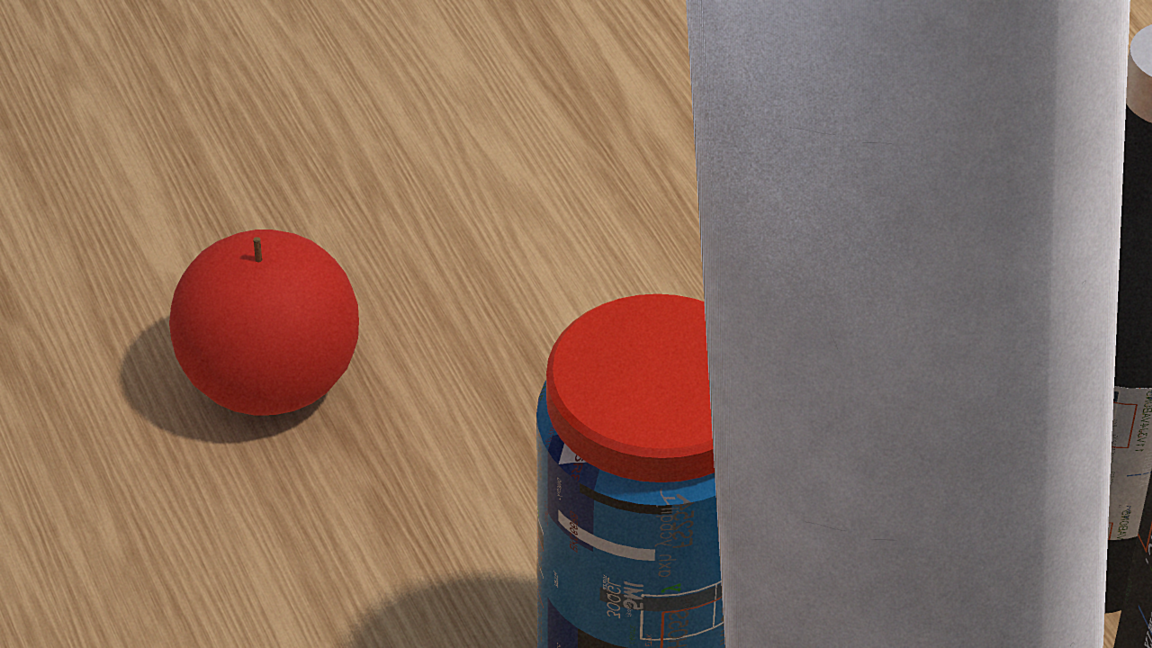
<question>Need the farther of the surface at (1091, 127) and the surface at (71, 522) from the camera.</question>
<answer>surface at (71, 522)</answer>
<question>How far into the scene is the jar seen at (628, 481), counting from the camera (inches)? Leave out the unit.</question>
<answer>36.0</answer>
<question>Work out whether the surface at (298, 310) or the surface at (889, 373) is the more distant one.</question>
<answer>surface at (298, 310)</answer>
